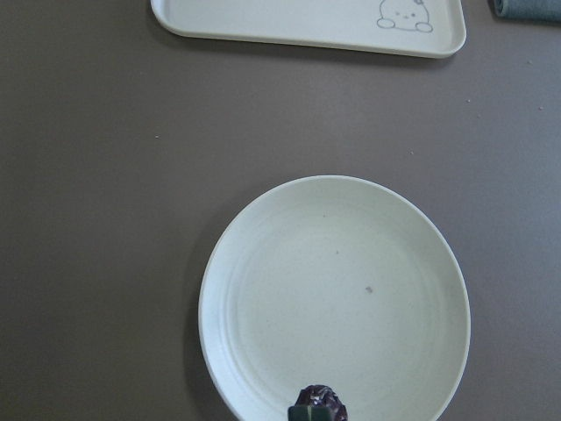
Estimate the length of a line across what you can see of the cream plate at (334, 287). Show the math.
Physical size ≈ 19.9 cm
Opposite edges: (200, 298), (467, 298)
Size in pixels = 467 − 200 = 267 px
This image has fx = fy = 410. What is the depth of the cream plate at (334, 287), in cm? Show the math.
Depth = focal length × physical size ÷ size in pixels = 410 × 19.9 ÷ 267 = 30.6 cm
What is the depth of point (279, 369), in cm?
29.5
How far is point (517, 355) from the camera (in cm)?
32.8
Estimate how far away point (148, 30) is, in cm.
36.8
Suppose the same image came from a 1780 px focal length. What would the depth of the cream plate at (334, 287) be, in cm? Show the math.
Depth = focal length × physical size ÷ size in pixels = 1780 × 19.9 ÷ 267 = 132.7 cm
